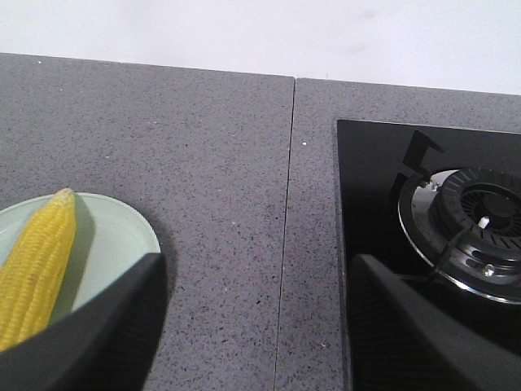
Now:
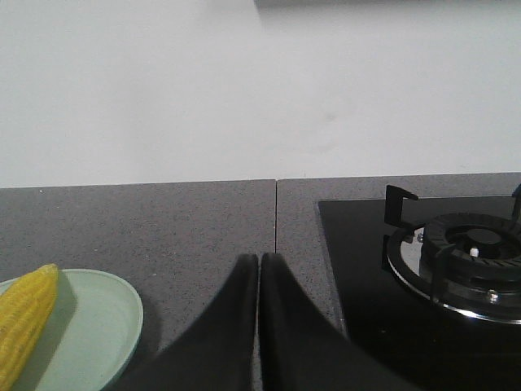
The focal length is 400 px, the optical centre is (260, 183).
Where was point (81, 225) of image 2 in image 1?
[89, 119]
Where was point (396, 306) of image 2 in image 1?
[396, 268]
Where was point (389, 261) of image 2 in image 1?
[398, 211]
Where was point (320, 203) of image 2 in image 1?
[339, 121]
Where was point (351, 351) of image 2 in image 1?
on the gripper
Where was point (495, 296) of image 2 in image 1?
[491, 272]
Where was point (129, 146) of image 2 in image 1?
[134, 21]
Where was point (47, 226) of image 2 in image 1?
[53, 116]
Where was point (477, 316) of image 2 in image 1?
[469, 289]
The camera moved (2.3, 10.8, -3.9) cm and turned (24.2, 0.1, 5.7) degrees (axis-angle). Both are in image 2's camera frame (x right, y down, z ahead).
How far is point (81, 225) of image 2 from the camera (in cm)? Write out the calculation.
In image 1: (89, 119)
Lens distortion: small
Corrected for the turn = (89, 119) rotated by (-24.2, -0.1, -5.7) degrees = (86, 309)
Disparity in y = 309 − 225 = 84 px
Pixels from centre = 309 − 183 = 126 px
Depth = (focal length × move down − pixels from centre × move ahead) / disparity = (400 × 10.8 − 126 × (-3.9)) / 84 = (4320 − (-491.4)) / 84 = 4811.4 / 84 = 57.3 cm
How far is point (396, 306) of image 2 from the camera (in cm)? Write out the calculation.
In image 1: (396, 268)
Lens distortion: small
Corrected for the turn = (396, 268) rotated by (-24.2, -0.1, -5.7) degrees = (441, 457)
Disparity in y = 457 − 306 = 151 px
Pixels from centre = 457 − 183 = 274 px
Depth = (focal length × move down − pixels from centre × move ahead) / disparity = (400 × 10.8 − 274 × (-3.9)) / 151 = (4320 − (-1068.6)) / 151 = 5388.6 / 151 = 35.7 cm
